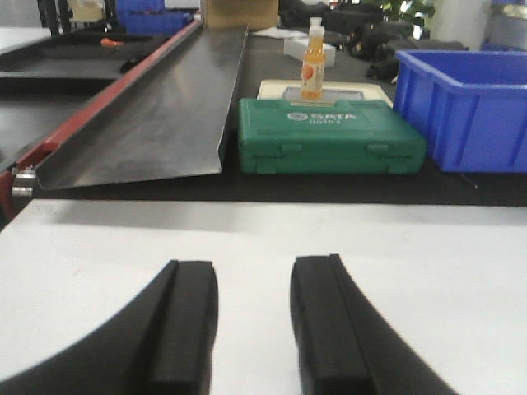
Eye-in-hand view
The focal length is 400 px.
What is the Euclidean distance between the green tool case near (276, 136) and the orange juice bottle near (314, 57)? 49.1 cm.
